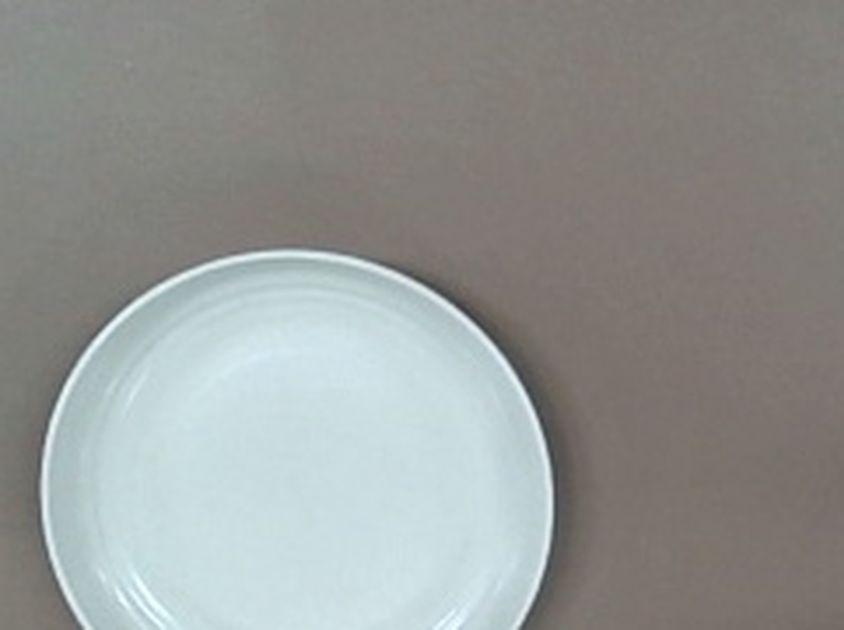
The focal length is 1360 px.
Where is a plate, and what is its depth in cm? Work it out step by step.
Location: (295, 460)
Endpoints: (43, 498), (551, 498)
Size in the image = 551 - 43 = 508 px
Real size ≈ 19.7 cm
Distance = focal length · real size / size in the image = 1360 · 19.7 / 508 = 52.7 cm
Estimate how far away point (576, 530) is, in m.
0.554
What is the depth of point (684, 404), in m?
0.543
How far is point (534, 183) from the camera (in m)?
0.523
